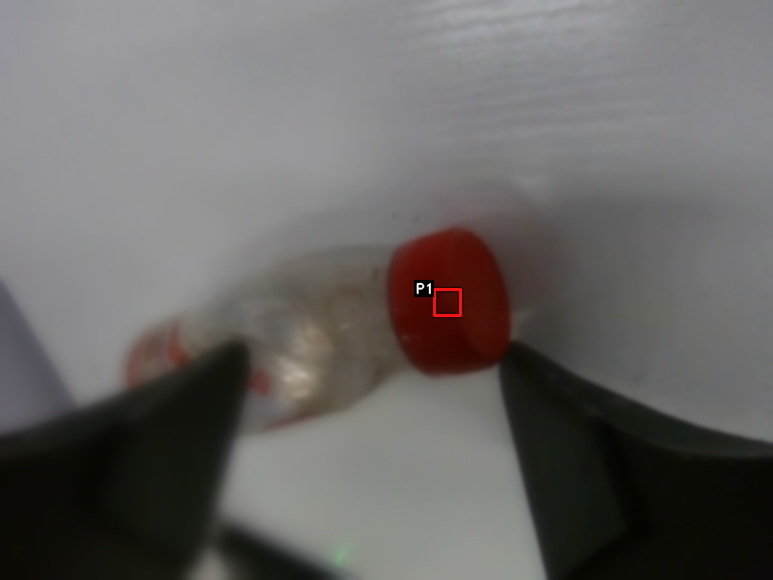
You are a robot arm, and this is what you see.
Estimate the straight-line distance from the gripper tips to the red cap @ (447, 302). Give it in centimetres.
It measures 3.9 centimetres.
